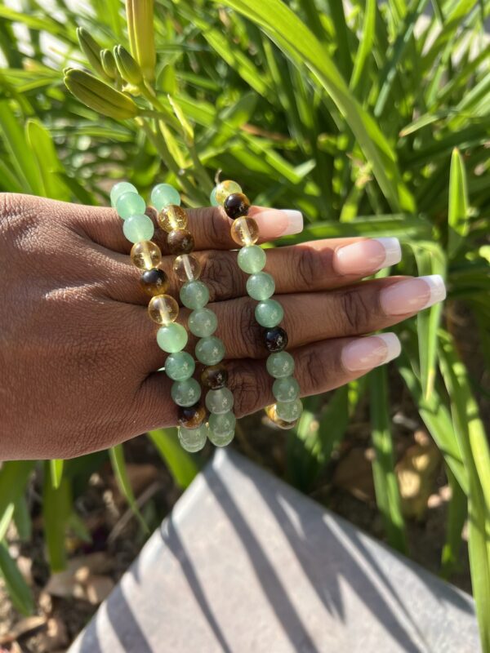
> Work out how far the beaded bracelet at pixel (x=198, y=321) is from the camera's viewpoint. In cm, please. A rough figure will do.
25 cm
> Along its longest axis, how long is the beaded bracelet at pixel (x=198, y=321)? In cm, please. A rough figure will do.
7 cm
